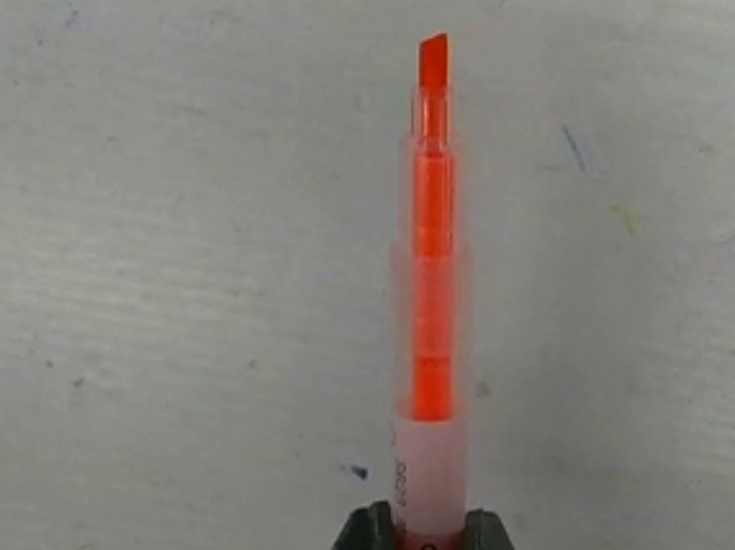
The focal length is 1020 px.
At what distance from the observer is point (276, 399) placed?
18.2 centimetres

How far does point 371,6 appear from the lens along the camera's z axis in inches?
6.46

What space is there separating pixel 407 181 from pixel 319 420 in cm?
4.6

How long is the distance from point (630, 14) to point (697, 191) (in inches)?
1.18

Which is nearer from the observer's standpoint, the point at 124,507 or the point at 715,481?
the point at 715,481

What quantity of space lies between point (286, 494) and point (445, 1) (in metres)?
0.09

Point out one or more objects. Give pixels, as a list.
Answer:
- orange pen (430,263)

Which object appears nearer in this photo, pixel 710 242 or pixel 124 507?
pixel 710 242

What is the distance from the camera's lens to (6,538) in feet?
0.65

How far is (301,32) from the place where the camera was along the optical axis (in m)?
0.17

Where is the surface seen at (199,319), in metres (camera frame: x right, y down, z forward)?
(-0.029, 0.008, 0.181)

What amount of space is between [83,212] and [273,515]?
0.210 ft

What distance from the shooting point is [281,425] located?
7.19 inches

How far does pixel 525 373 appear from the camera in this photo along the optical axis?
0.567ft

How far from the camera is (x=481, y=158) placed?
16.6 centimetres

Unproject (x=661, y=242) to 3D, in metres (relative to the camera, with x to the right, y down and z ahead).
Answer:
(0.048, -0.005, 0.164)

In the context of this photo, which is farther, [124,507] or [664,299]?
[124,507]

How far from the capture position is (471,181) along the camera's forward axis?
0.17 metres
